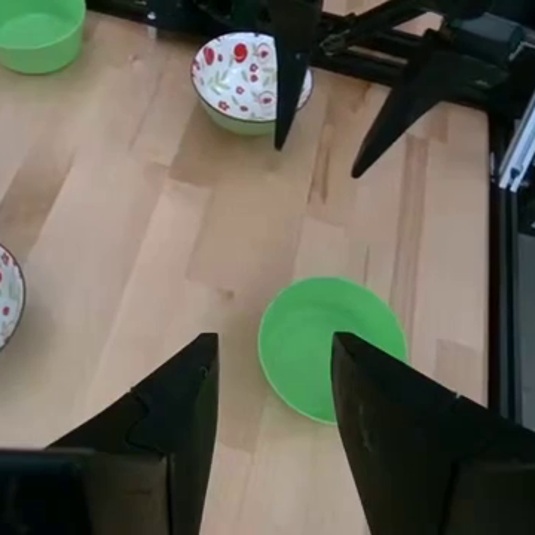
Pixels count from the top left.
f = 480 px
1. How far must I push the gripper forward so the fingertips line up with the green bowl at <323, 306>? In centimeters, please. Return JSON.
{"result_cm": 30.2}
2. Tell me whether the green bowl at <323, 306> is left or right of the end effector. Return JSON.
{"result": "right"}
